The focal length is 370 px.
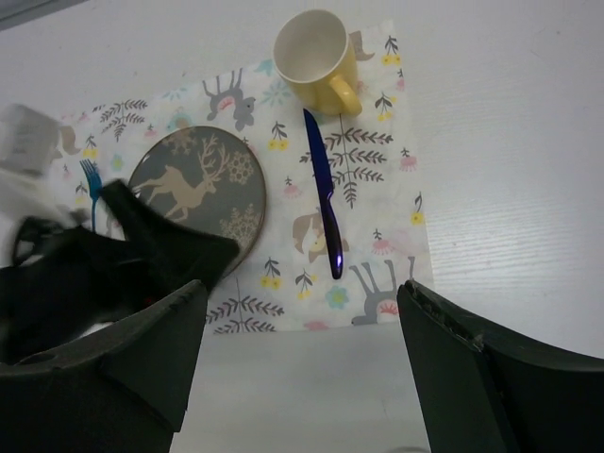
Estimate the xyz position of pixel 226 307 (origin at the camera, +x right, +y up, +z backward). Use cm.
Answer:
(-10.0, -9.6, -45.9)

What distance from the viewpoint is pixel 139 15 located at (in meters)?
0.576

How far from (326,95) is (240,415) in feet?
1.233

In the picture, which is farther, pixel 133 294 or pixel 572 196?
pixel 572 196

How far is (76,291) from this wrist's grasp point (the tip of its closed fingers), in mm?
155

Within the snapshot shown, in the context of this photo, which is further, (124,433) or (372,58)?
(372,58)

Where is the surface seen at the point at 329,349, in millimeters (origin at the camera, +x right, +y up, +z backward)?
(26, -135, -415)

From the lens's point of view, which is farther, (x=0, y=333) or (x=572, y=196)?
(x=572, y=196)

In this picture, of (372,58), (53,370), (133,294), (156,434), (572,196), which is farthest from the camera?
(372,58)

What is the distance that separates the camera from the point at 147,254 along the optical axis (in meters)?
0.237

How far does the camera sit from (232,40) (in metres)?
0.513

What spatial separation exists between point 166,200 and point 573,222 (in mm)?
473

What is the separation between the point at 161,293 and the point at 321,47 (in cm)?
30.7

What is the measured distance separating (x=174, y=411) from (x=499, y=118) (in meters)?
0.413

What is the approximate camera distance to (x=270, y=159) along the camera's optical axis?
18.38 inches

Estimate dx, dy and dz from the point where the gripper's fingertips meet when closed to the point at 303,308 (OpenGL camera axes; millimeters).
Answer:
(-2, -68, -281)

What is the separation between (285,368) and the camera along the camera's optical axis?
1.401 ft

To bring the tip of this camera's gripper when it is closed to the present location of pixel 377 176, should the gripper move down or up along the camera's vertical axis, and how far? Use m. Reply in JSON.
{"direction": "up", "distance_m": 0.083}

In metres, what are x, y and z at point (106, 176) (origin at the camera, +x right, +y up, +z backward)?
(-0.295, 0.077, -0.542)

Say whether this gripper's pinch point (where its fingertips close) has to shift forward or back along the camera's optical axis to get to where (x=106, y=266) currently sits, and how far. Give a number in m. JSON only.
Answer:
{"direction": "forward", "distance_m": 0.080}

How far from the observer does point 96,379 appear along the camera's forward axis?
2.76 inches

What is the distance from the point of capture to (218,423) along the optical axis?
44.3cm

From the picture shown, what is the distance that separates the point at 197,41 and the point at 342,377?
494 mm

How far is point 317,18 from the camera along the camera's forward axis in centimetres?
37.0

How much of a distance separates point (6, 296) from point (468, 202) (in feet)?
1.285

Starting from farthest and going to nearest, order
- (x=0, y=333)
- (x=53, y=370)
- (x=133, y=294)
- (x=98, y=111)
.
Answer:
(x=98, y=111), (x=133, y=294), (x=0, y=333), (x=53, y=370)

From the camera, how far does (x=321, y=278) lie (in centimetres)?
42.8
